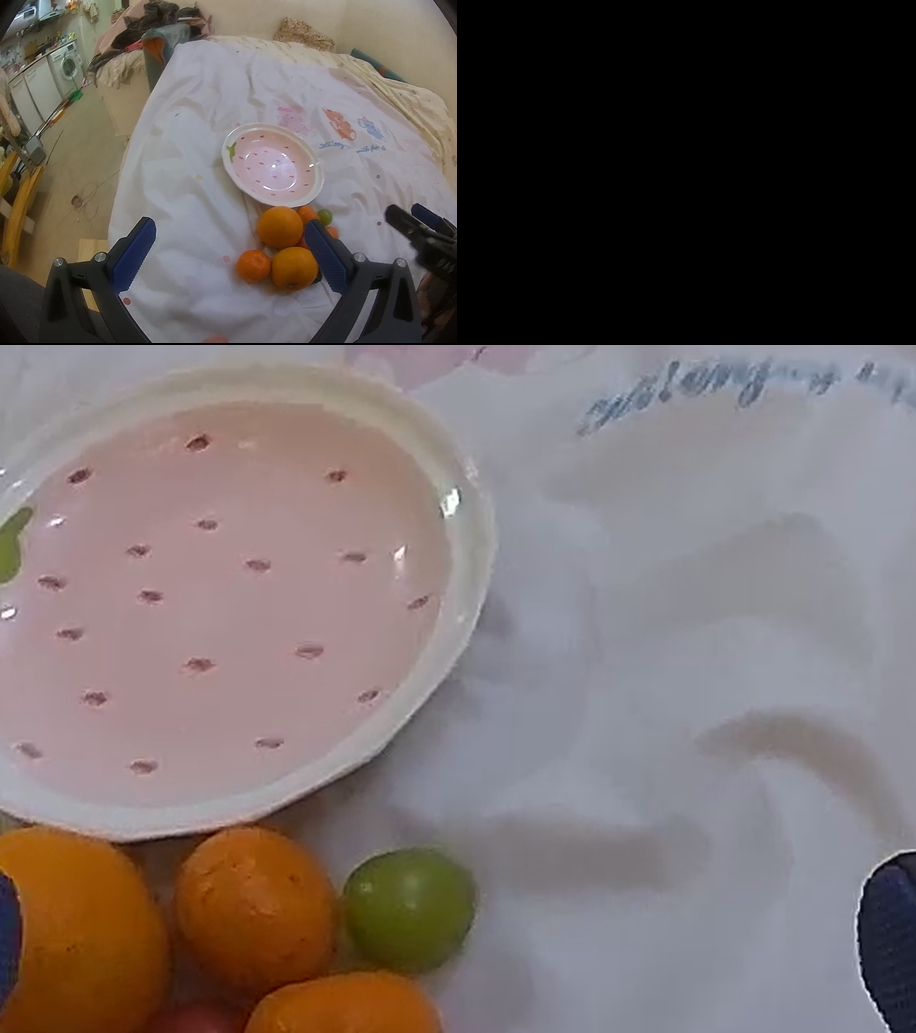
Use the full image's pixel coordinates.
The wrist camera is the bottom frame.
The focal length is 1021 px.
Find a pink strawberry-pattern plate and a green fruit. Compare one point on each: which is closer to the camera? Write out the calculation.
Pink strawberry-pattern plate: at (203, 600), depth ≈ 34.2 cm
Green fruit: at (409, 909), depth ≈ 23.7 cm
Compare the depths: 23.7 < 34.2
Closer: green fruit
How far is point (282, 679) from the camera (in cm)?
31.6
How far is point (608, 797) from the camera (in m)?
0.26
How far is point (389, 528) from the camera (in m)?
0.35
